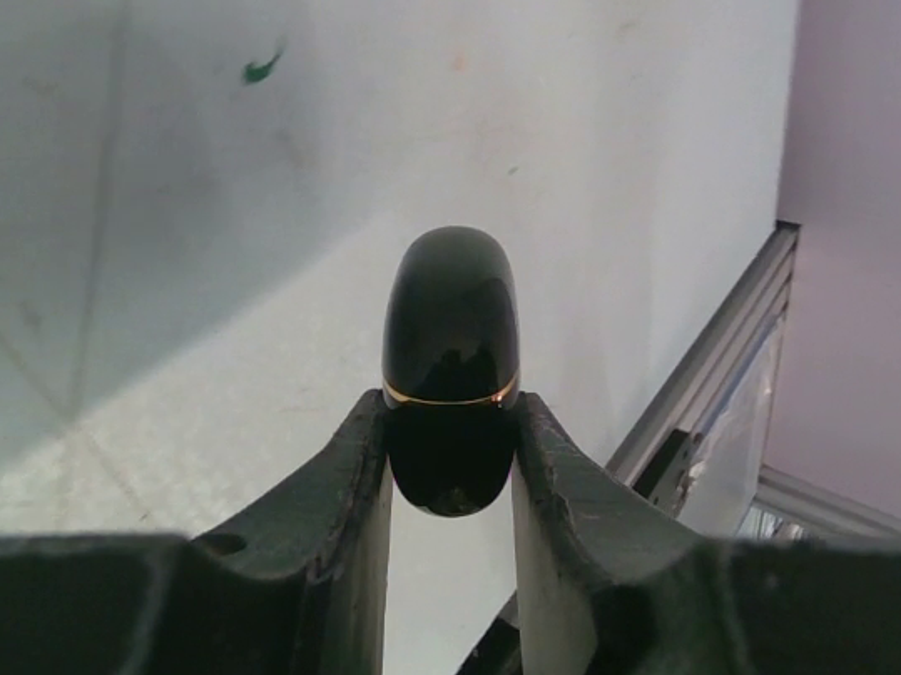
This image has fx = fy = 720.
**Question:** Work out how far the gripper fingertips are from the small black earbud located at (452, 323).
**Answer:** My estimate: 1.6 inches.

